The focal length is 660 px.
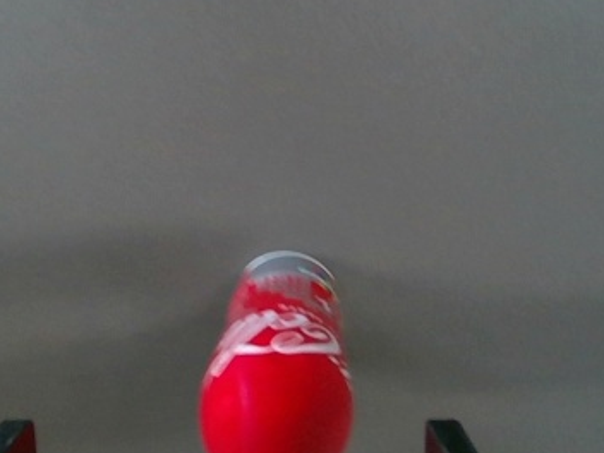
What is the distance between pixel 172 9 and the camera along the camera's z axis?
0.29 meters

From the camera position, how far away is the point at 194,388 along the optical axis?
338 millimetres

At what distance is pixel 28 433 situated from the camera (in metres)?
0.14

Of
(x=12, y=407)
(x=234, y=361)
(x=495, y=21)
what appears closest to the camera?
(x=234, y=361)

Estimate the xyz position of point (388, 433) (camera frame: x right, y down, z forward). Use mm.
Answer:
(44, 105, 343)

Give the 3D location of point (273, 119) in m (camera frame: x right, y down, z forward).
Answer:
(-0.013, -0.050, 0.307)

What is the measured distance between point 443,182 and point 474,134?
2.6cm

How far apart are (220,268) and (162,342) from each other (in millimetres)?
49

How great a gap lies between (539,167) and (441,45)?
7.3 cm

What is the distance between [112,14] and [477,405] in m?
0.26

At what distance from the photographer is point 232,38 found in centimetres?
29.8

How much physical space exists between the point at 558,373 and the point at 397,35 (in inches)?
7.22

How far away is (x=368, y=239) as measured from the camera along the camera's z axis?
0.32m

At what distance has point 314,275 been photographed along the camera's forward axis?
0.30 metres

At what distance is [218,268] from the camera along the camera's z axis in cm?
32.3

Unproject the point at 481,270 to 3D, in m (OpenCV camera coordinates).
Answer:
(0.086, 0.021, 0.323)

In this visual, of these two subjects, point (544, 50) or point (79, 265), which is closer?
point (544, 50)

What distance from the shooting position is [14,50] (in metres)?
0.30

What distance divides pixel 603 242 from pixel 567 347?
0.05 m

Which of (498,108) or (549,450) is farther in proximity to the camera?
(549,450)

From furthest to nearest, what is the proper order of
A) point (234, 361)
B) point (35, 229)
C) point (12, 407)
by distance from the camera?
point (12, 407) > point (35, 229) > point (234, 361)

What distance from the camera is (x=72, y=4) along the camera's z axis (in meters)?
0.29

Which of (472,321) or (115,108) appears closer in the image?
(115,108)
